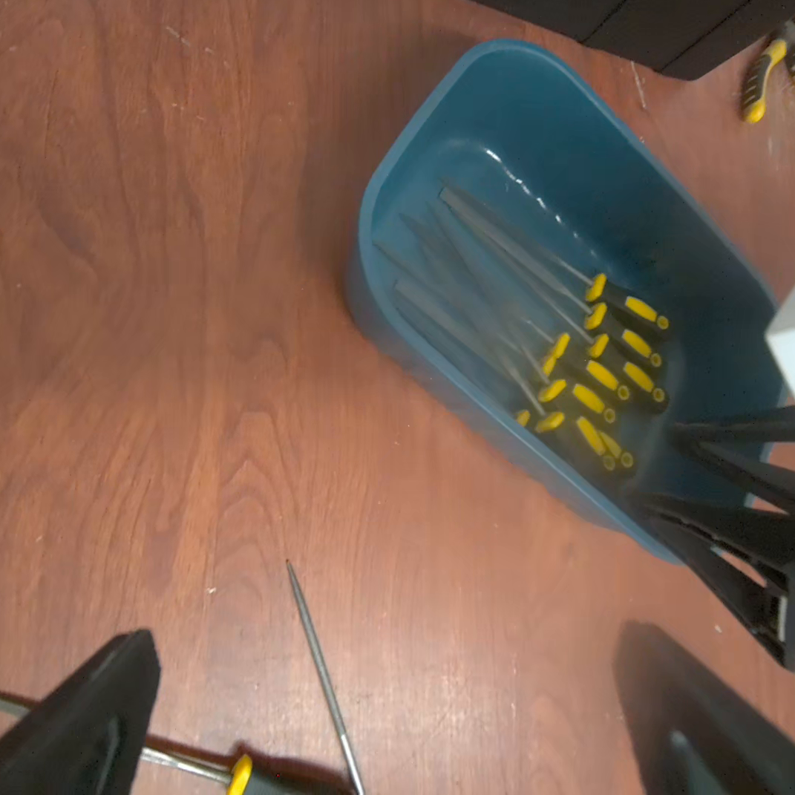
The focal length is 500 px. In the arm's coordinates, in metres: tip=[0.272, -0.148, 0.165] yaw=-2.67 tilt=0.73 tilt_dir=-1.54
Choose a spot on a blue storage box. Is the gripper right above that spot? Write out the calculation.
Blue storage box: pixel (513, 131)
Going straight down, the gripper lands at: (276, 528)
Gap right in the image ≈ 0.123 m
Gap up in the image ≈ 0.203 m
Image right, in the arm's axes = (cos(yaw), sin(yaw)) = (cos(-2.67), sin(-2.67)) = (-0.891, -0.454)
Image up, in the arm's axes = (-sin(yaw), cos(yaw)) = (0.454, -0.891)
Move = gap right * image right + gap up * image up = 0.123 * (-0.891, -0.454) + 0.203 * (0.454, -0.891) = (-0.017, -0.237) m
Target = tip + move = (0.272, -0.148) + (-0.017, -0.237) = (0.255, -0.385) m
Length of the move = sqrt((-0.017)^2 + (-0.237)^2) = 0.238 m
Lined up (within 0.02 m)? 0.238 >= 0.02, so no
